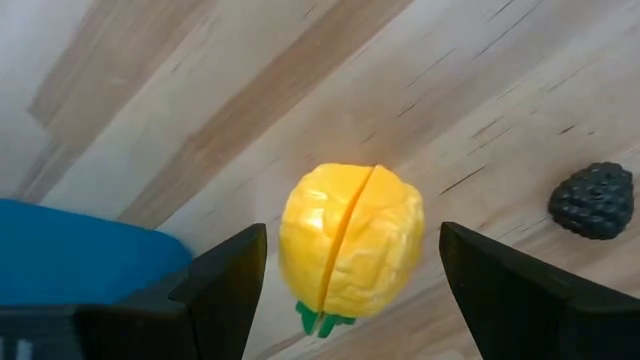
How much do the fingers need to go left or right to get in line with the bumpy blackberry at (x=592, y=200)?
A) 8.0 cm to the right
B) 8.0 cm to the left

A)

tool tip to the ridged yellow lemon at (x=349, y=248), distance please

1.9 cm

